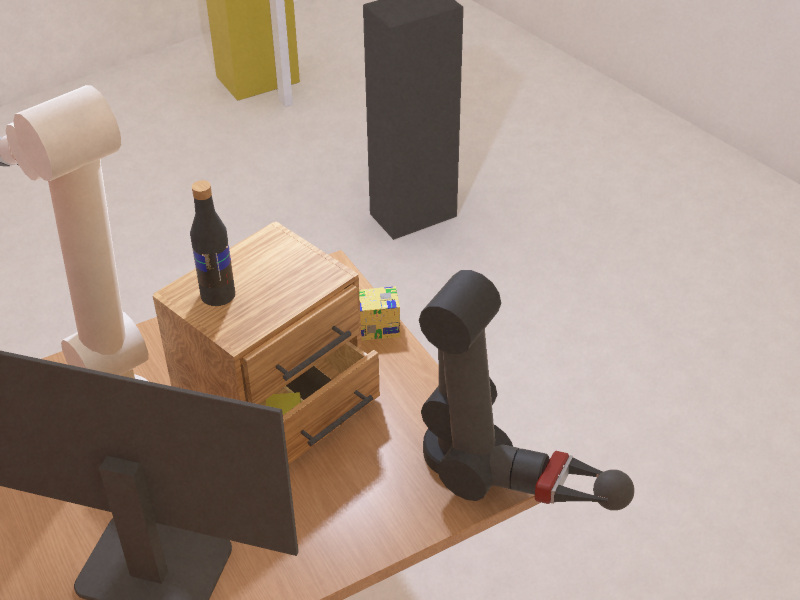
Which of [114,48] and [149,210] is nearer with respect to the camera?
[149,210]

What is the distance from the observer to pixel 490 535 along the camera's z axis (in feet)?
9.52

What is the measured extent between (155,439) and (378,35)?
79.53 inches

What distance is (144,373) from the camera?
218.2 centimetres

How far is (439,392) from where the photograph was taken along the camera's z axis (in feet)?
6.25

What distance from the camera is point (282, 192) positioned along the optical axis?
13.131 ft

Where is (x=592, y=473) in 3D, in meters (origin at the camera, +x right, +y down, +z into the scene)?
(0.323, 0.291, 1.900)

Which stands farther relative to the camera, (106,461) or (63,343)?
(63,343)

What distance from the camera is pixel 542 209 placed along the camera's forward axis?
154.17 inches

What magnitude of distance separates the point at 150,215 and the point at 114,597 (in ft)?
7.49

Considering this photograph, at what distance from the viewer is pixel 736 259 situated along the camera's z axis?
12.164 feet

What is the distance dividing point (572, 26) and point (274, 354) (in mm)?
3103

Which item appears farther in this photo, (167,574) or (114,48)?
(114,48)

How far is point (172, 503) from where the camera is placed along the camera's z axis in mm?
1704

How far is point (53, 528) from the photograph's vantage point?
6.273 ft

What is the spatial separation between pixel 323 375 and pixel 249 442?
59.8 centimetres

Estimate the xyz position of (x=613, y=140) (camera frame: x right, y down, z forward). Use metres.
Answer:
(0.797, -0.595, 4.225)

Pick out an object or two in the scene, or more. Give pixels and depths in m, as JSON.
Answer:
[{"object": "bottle", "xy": [211, 249], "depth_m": 1.845}]
